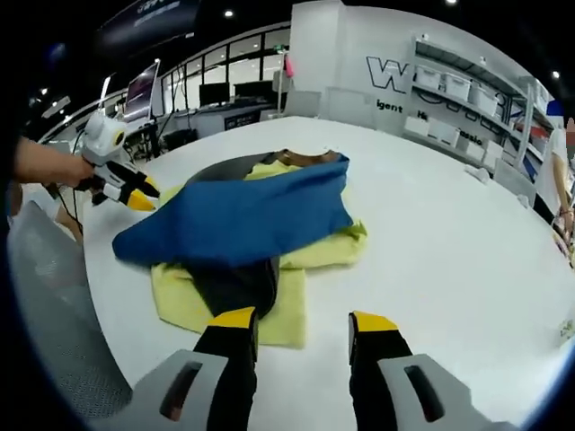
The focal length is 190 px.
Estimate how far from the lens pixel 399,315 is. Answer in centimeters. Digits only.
14.6

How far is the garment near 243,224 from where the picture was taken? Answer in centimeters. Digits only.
19.0

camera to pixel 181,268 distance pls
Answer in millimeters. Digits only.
164

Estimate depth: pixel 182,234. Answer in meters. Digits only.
0.164

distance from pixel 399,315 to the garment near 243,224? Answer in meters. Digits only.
0.179

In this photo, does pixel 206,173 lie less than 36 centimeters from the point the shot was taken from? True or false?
True

